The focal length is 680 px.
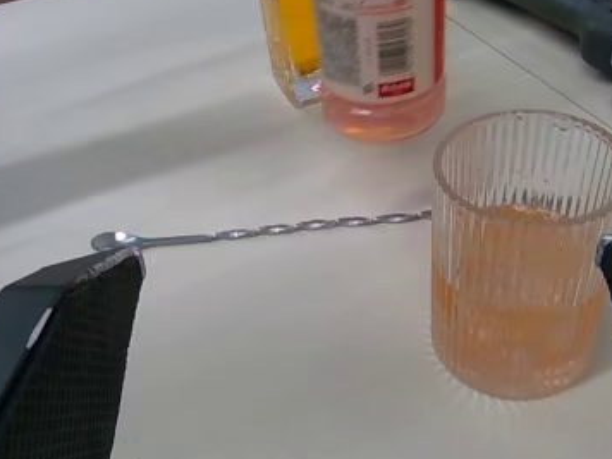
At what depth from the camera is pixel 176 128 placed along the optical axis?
0.436m

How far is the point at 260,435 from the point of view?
26.5 cm

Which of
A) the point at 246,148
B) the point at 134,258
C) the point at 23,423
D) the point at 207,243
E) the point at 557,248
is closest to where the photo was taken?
the point at 23,423

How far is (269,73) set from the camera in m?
0.481

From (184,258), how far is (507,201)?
163 millimetres

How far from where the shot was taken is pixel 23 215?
1.248 ft

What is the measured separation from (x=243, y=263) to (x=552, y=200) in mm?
151

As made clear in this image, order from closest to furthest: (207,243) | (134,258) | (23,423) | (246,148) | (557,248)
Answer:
1. (23,423)
2. (134,258)
3. (557,248)
4. (207,243)
5. (246,148)

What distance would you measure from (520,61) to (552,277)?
28.8cm

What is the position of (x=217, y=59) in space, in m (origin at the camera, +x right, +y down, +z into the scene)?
(-0.066, -0.127, 0.502)

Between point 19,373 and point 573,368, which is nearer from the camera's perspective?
point 19,373

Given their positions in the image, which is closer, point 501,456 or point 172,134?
point 501,456

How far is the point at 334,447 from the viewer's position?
25.9 cm

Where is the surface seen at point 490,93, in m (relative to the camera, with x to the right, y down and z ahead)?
(0.121, -0.089, 0.438)

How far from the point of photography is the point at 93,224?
1.210 ft

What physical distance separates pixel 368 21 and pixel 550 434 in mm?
218

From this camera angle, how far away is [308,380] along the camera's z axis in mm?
283

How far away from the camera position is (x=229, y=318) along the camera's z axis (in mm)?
311

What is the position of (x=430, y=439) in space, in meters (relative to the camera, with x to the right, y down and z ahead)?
(0.048, 0.081, 0.259)

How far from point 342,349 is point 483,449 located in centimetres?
7.2

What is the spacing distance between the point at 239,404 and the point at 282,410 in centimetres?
1.8

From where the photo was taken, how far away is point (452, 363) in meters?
0.276

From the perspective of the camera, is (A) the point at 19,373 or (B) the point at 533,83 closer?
(A) the point at 19,373
